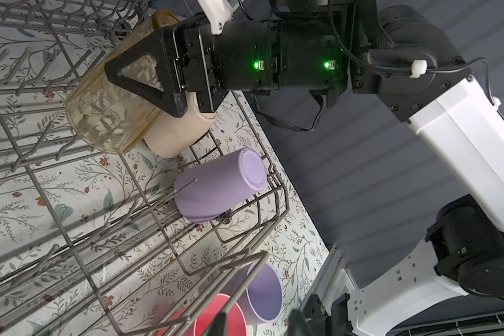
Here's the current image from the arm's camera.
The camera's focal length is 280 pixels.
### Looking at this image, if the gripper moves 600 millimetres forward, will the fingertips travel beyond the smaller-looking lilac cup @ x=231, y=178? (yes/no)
Yes

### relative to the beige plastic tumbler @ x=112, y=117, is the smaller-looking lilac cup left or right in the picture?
Right

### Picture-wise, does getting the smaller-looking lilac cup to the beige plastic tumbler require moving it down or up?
Up

